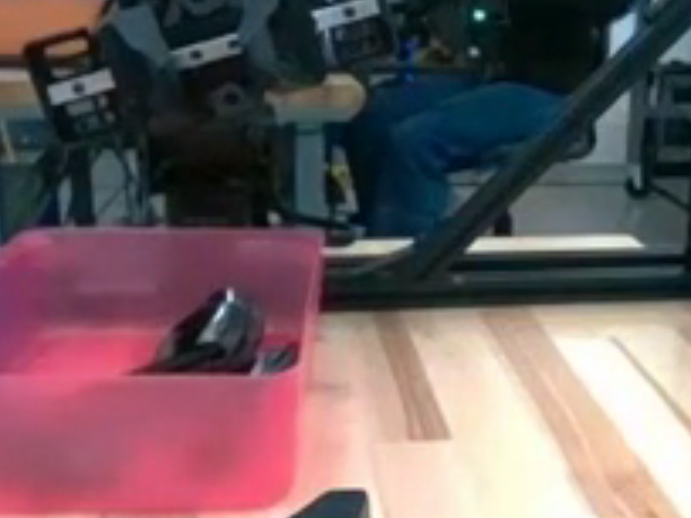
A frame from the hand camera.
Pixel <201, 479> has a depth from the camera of 47.8 centimetres.
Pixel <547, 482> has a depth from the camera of 50.2 centimetres.
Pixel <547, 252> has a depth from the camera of 82.4 centimetres.
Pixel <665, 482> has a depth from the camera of 49.9 centimetres.
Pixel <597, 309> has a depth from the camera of 73.9 centimetres.
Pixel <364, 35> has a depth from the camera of 58.7 centimetres.
